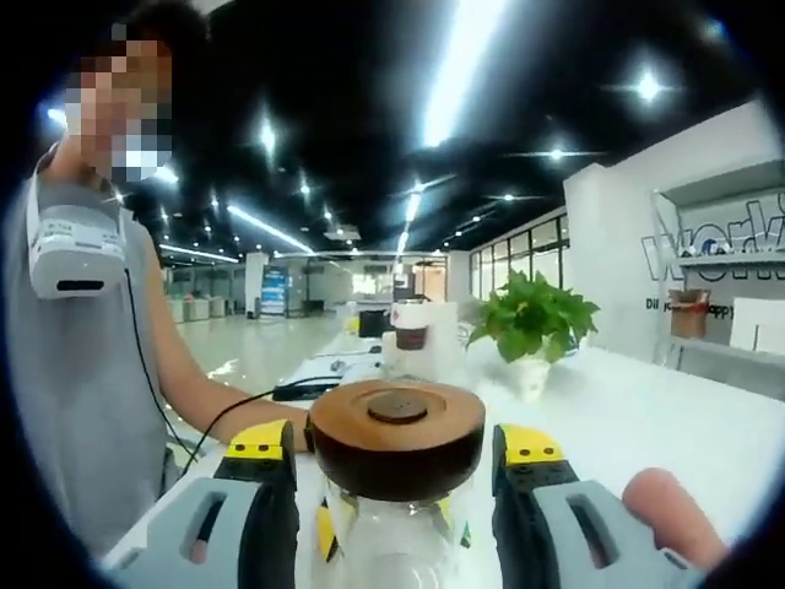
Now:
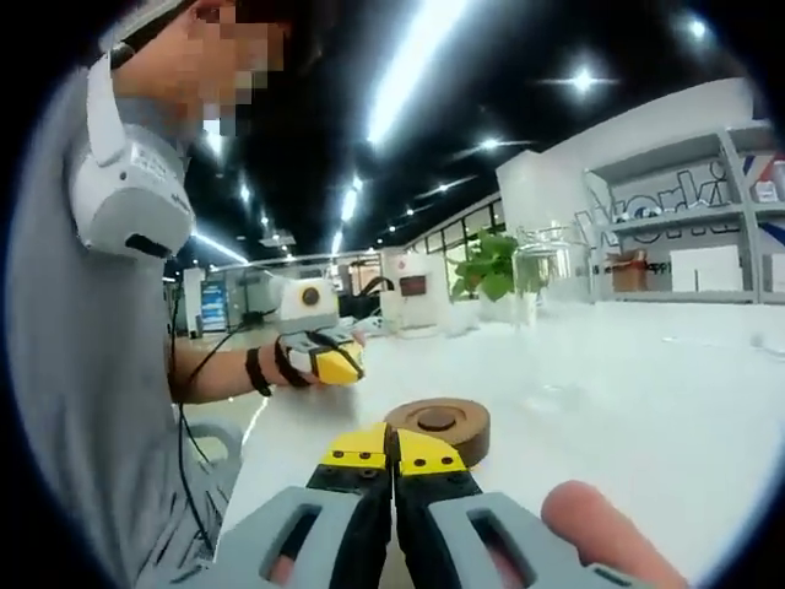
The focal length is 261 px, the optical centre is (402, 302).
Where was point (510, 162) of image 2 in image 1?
[578, 175]
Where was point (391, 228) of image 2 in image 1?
[457, 233]
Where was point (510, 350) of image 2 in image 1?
hidden
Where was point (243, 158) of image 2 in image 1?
[300, 157]
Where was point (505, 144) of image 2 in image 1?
[571, 154]
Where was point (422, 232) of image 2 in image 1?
[489, 239]
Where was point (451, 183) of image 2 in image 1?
[517, 193]
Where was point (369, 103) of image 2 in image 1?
[426, 106]
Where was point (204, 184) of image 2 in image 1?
[263, 179]
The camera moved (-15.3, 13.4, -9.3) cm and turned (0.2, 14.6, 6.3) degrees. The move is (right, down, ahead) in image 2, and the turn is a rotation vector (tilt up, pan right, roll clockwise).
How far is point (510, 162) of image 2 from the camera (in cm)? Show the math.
Match in image 1: (578, 175)
Lens distortion: too large to triangulate
Depth by eye ≈ 300.3 cm
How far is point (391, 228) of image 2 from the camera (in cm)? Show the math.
Match in image 1: (457, 233)
Lens distortion: small
Corrected for the turn = (457, 233) rotated by (-0.2, -14.6, -6.3) degrees = (382, 233)
Shift in x = 382 - 391 = -9 px, too small to triangulate
Depth by eye ≈ 559.7 cm
